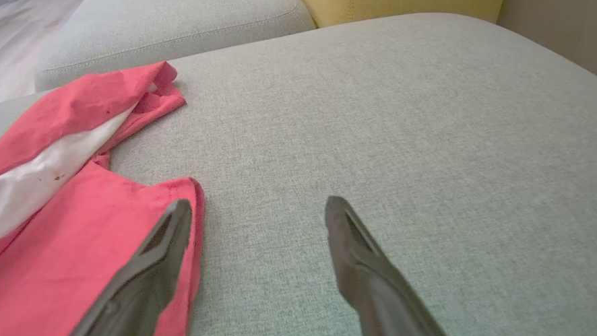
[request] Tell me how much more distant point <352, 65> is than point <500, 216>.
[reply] Around 5.5 inches
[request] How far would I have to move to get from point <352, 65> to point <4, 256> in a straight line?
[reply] Around 12.7 inches
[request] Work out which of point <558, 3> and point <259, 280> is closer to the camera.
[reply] Point <259, 280>
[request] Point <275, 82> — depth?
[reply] Around 12.7 inches
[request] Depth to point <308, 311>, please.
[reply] Around 6.5 inches
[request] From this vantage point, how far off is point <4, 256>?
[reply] Around 7.0 inches
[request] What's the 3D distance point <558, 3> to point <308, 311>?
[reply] Around 25.4 inches
